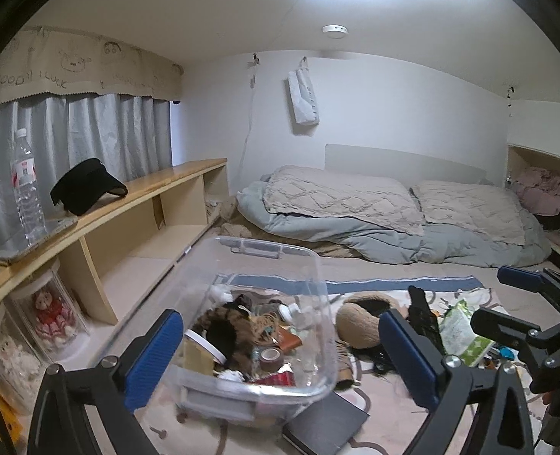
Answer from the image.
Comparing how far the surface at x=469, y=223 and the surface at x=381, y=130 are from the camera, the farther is the surface at x=381, y=130.
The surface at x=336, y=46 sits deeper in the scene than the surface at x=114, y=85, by 304 mm.
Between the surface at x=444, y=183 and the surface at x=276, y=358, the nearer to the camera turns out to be the surface at x=276, y=358.
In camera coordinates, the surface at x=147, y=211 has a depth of 968 mm.
